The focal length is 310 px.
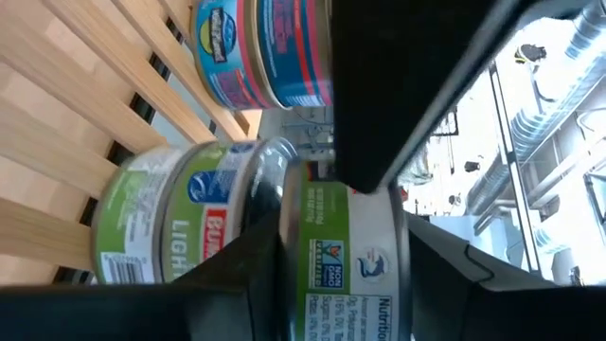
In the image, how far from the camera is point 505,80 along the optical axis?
3.165 meters

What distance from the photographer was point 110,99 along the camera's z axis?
127 mm

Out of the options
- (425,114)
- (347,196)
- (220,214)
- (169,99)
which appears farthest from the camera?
(169,99)

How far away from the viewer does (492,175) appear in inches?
127.72

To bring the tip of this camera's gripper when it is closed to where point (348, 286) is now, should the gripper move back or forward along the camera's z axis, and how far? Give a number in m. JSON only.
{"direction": "back", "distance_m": 0.030}

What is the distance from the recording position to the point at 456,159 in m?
3.392

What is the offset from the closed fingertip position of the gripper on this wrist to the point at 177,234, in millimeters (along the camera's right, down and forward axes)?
(-55, 5, 0)

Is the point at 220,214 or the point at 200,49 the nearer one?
the point at 220,214

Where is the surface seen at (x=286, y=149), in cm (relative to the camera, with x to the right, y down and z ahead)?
(-0.7, -0.9, 13.9)

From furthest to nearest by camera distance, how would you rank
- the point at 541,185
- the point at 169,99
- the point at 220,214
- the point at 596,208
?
the point at 541,185, the point at 596,208, the point at 169,99, the point at 220,214

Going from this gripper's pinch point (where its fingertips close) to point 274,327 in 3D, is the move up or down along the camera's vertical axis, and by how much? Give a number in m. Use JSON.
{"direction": "down", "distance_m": 0.023}

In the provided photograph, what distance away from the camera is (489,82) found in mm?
3196

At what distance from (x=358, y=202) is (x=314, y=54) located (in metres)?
0.106

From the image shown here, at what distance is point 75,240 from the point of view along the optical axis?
0.112 meters

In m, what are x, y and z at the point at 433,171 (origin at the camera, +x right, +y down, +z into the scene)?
(1.487, 0.028, 3.486)

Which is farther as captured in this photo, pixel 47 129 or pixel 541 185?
pixel 541 185

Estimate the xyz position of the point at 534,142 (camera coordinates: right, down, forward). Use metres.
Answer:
(2.288, -0.265, 2.997)

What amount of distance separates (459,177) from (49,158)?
377.2 centimetres

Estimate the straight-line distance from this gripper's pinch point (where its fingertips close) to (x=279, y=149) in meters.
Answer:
0.042

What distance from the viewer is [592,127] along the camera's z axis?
2.464 meters

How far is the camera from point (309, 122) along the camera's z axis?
3.420 m

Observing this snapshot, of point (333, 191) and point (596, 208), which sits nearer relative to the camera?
point (333, 191)

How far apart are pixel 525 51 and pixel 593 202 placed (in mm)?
1669

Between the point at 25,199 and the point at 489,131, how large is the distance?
373.6cm

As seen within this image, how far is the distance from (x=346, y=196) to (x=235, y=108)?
0.144 meters

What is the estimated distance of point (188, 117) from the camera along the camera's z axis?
6.97 inches

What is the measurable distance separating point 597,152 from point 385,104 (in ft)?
10.268
